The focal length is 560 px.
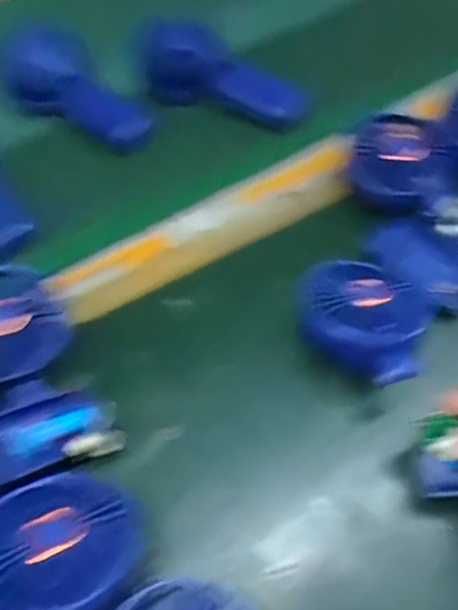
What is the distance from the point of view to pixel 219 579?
0.35 meters

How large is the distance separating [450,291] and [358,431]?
0.460 feet

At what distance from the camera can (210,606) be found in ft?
1.10

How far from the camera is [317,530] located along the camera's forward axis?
36.2 cm

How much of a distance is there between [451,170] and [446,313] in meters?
0.12

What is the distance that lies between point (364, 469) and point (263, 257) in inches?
6.92

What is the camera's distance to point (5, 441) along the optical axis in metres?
0.35

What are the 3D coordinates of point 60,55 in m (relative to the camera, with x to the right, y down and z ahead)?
(-0.169, -0.251, 0.587)

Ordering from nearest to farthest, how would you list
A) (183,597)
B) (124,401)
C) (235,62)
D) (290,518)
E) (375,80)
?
(183,597)
(290,518)
(124,401)
(235,62)
(375,80)

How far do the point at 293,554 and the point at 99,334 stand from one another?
207 mm

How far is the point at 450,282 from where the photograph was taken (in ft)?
1.42

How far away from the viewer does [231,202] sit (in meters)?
0.52

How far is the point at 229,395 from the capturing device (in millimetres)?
405

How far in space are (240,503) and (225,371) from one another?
0.09m

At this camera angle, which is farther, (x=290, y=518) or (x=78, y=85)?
(x=78, y=85)

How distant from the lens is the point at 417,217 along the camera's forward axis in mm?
442

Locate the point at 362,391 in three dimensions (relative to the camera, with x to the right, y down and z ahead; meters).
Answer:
(0.093, 0.060, 0.383)

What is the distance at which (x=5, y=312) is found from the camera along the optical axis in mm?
405

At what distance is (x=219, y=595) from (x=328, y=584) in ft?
0.23

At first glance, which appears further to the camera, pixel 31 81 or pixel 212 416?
pixel 31 81

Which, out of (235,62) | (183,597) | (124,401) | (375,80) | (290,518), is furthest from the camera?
(375,80)

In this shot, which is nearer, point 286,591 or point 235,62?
point 286,591

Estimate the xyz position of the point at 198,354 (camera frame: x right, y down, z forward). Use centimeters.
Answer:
(-2.2, 3.7, 41.4)
